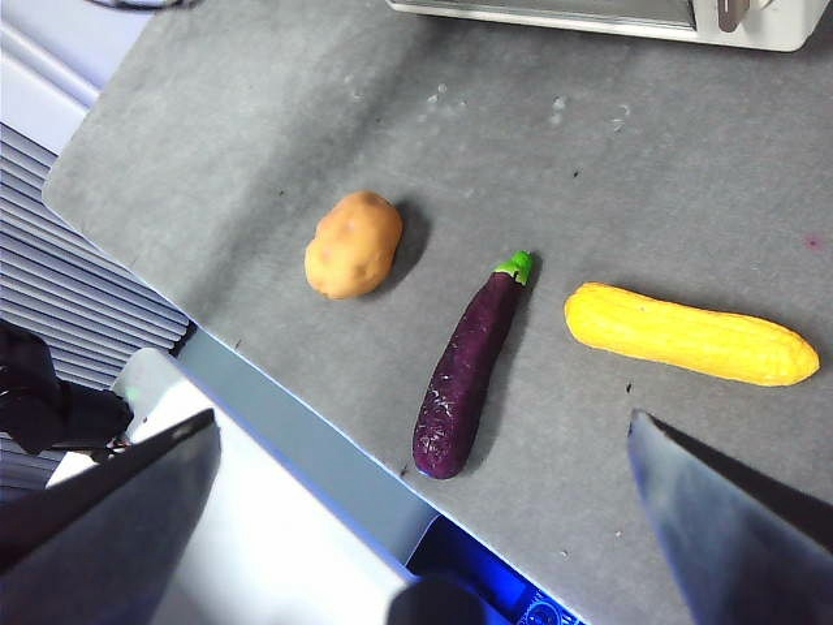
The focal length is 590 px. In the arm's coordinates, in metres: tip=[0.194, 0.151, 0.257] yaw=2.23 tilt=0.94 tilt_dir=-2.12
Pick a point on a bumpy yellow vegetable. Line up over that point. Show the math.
Bumpy yellow vegetable: pixel (730, 345)
Going straight down, the gripper lands at: (613, 544)
Error right in the picture ≈ 0.079 m
Error up in the picture ≈ 0.089 m
Picture right, in the arm's axes = (cos(yaw), sin(yaw)) = (cos(2.23), sin(2.23)) = (-0.612, 0.790)
Picture up, in the arm's axes = (-sin(yaw), cos(yaw)) = (-0.790, -0.612)
Move = error right × picture right + error up × picture up = 0.079 × (-0.612, 0.790) + 0.089 × (-0.790, -0.612) = (-0.119, 0.008) m
Target = tip + move = (0.194, 0.151) + (-0.119, 0.008) = (0.075, 0.159) m
Distance to move = √((-0.119)² + 0.008²) = 0.119 m
Lined up already (within 0.02 m)? 0.119 ≥ 0.02, so no
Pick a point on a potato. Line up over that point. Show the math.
Potato: pixel (348, 259)
Going straight down, the gripper lands at: (613, 544)
Error right in the picture ≈ -0.163 m
Error up in the picture ≈ 0.204 m
Picture right, in the arm's axes = (cos(yaw), sin(yaw)) = (cos(2.23), sin(2.23)) = (-0.612, 0.790)
Picture up, in the arm's axes = (-sin(yaw), cos(yaw)) = (-0.790, -0.612)
Move = error right × picture right + error up × picture up = -0.163 × (-0.612, 0.790) + 0.204 × (-0.790, -0.612) = (-0.061, -0.254) m
Target = tip + move = (0.194, 0.151) + (-0.061, -0.254) = (0.133, -0.103) m
Distance to move = √((-0.061)² + (-0.254)²) = 0.261 m
Lined up already (within 0.02 m)? 0.261 ≥ 0.02, so no
